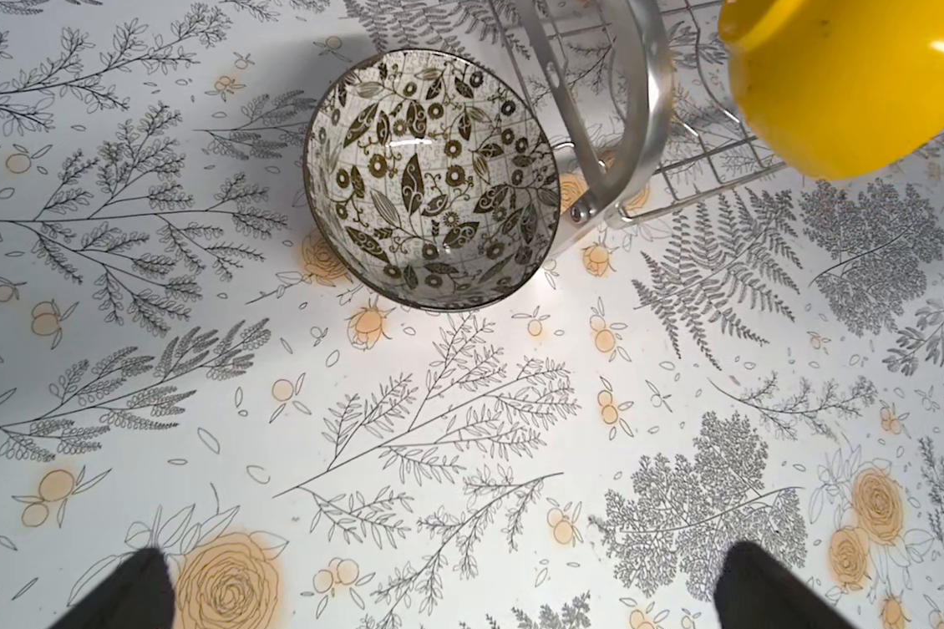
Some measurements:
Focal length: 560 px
[INFO] the dark floral bowl at <428, 158> lateral displacement from the jaws (inches): 0.2 left
[INFO] gripper-frame in-plane gripper move to the yellow bowl at <879, 12> (inches): 5.5 right, 2.8 up
[INFO] distance from camera to the yellow bowl at <879, 12> (inches): 7.0
